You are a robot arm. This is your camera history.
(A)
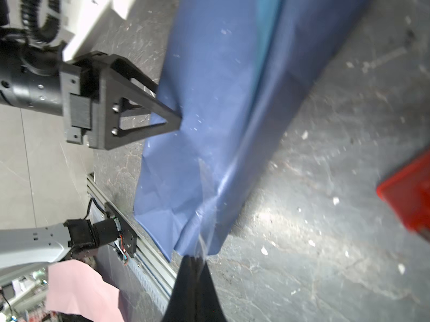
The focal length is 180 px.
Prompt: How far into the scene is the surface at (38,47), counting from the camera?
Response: 0.138 m

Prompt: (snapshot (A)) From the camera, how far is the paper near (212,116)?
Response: 0.157 m

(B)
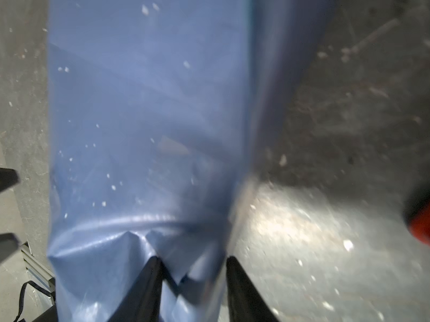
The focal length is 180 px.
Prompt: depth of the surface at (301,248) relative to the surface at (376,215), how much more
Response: 0.021 m

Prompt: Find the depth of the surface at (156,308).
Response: 0.078 m

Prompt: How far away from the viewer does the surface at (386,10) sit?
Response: 0.096 m

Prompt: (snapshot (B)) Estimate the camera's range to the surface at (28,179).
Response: 0.353 m

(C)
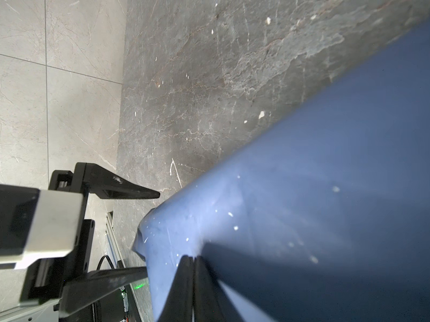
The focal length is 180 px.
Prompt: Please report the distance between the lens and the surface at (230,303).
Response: 0.082 m

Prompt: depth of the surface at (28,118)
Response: 0.434 m

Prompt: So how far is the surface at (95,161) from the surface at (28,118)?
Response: 0.199 m

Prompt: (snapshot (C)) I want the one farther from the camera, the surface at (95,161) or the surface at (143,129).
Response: the surface at (95,161)

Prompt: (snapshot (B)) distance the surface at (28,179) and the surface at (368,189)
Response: 0.551 m

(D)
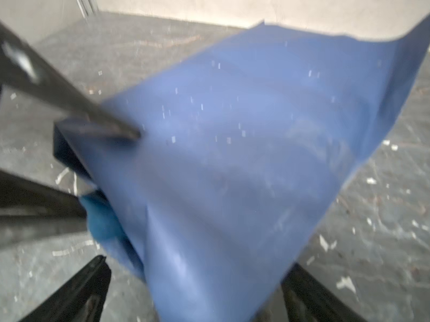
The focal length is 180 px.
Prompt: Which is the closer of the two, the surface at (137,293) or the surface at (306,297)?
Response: the surface at (306,297)

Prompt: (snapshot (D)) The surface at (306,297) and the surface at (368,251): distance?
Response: 0.098 m

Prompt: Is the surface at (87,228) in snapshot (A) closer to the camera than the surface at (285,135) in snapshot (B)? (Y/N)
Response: N

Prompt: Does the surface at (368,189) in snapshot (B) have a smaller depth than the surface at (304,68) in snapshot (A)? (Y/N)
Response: Y

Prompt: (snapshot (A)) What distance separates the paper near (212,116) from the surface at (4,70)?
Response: 0.173 m

